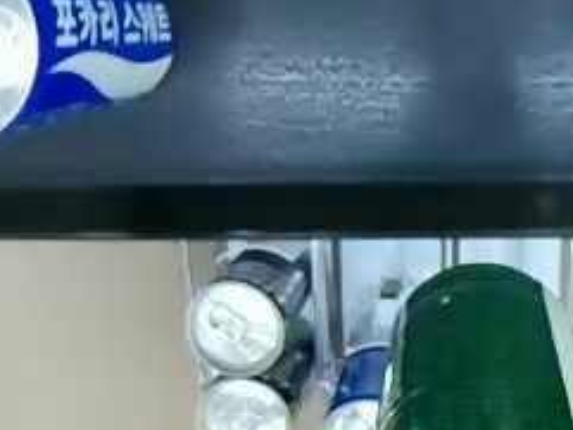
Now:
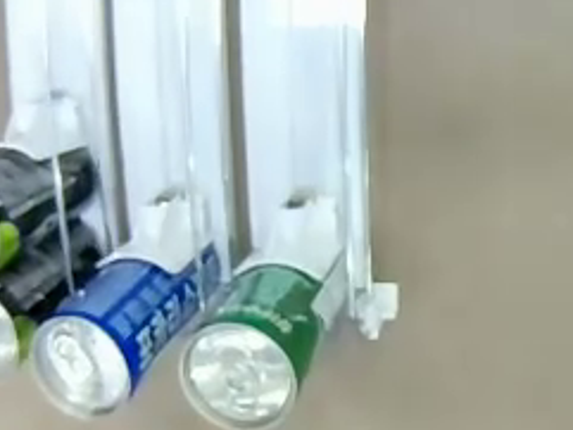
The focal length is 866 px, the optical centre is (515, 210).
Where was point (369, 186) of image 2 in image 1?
[565, 277]
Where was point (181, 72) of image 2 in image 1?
hidden
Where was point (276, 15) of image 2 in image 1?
hidden
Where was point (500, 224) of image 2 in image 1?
out of view
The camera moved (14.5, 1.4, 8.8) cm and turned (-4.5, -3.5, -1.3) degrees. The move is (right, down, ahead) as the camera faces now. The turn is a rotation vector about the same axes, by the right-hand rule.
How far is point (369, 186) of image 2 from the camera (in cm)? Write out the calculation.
In image 1: (565, 277)
Lens distortion: small
Without the rotation = (565, 277) rotated by (4.5, 3.5, 1.3) degrees = (617, 211)
Parallax in x = 617 - 369 = 248 px
Pixels from centre = 617 - 515 = 102 px
Depth = (focal length * move right - pixels from centre * move ahead) / parallax = (866 * 14.5 - 102 * 8.8) / 248 = (12557 - 897.6) / 248 = 11659.4 / 248 = 47.0 cm
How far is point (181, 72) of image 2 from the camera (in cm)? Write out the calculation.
In image 1: hidden, so can't triangulate
Depth by eye ≈ 44.5 cm
